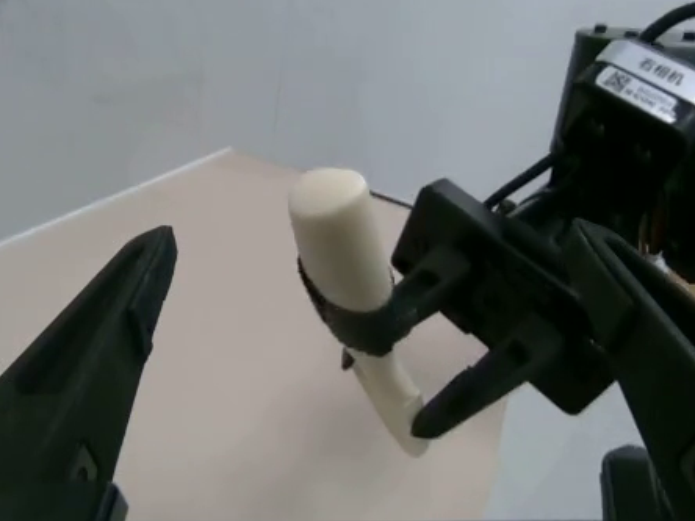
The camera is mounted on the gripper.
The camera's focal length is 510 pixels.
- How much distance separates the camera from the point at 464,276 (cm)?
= 21.4
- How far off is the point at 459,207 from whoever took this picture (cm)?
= 21.5
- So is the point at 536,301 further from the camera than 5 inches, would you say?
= yes
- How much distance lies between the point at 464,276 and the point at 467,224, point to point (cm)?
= 2.1
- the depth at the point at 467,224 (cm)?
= 21.2
